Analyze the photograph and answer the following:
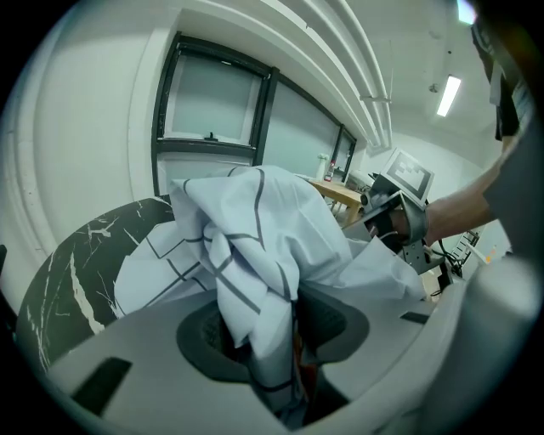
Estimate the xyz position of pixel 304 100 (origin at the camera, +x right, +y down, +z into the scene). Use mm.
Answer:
(419, -1431, 1247)

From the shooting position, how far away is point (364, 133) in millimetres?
2050

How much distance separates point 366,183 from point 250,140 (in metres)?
1.27

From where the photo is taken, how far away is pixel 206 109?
30.67 inches

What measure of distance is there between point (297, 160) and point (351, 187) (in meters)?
0.78

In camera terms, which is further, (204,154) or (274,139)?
(274,139)

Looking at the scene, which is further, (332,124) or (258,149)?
(332,124)

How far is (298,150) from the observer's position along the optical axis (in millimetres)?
1578

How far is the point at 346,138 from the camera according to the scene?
224.8 centimetres

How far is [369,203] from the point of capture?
16.3 centimetres

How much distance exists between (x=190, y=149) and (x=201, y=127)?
213 millimetres

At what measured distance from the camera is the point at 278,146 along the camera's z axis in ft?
4.44

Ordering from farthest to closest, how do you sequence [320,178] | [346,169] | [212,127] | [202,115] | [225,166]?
1. [346,169]
2. [320,178]
3. [225,166]
4. [212,127]
5. [202,115]

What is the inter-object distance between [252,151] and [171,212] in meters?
1.07

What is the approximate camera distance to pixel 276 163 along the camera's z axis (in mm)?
1453

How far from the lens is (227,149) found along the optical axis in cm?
100.8

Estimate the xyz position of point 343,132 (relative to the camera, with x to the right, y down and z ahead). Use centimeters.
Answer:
(140.1, -161.0, 201.4)

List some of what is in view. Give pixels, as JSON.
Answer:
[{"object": "tablecloth", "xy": [254, 238]}]
